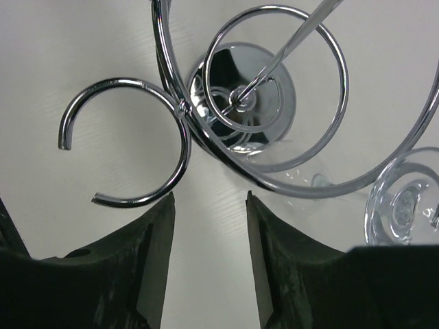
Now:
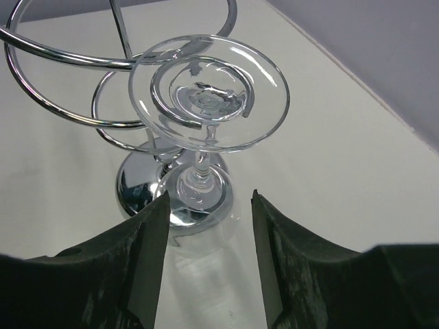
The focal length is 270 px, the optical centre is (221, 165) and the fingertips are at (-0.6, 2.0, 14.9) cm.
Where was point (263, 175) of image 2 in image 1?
[330, 103]
